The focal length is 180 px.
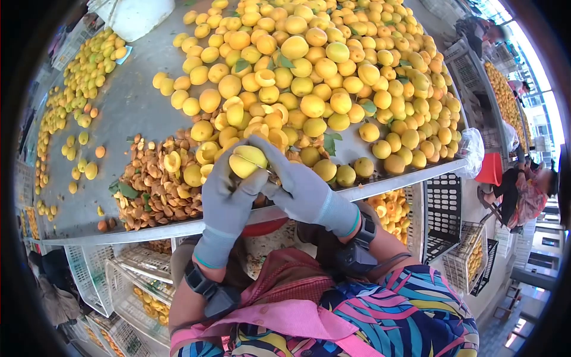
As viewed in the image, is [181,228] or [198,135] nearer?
[181,228]

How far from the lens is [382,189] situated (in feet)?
1.152

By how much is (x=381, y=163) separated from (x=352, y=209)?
222 millimetres

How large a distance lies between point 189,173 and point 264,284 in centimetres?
28.5

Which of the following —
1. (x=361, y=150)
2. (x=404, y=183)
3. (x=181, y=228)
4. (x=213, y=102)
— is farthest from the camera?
(x=361, y=150)

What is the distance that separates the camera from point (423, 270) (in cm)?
21.6

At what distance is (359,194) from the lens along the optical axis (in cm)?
34.6

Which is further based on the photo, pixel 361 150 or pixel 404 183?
pixel 361 150

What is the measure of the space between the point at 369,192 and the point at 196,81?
44.5 centimetres

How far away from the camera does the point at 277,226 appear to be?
559 millimetres

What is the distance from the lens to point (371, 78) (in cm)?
32.1

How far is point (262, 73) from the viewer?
0.314 m

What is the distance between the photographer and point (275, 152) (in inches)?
9.03

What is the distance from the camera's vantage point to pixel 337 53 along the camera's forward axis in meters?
0.289

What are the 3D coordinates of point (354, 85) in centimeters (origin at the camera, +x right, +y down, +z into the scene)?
(13.4, -21.8, 34.2)

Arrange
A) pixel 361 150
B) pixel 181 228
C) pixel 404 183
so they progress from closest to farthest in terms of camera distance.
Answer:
pixel 181 228 < pixel 404 183 < pixel 361 150

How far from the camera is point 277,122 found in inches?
13.63

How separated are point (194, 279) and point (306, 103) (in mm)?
358

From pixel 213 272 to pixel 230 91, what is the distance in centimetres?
33.2

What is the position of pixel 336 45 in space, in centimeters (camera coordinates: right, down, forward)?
(8.5, -27.6, 27.9)

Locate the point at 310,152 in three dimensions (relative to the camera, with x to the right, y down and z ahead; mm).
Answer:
(35, -66, 367)

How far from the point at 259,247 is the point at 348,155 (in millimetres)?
559
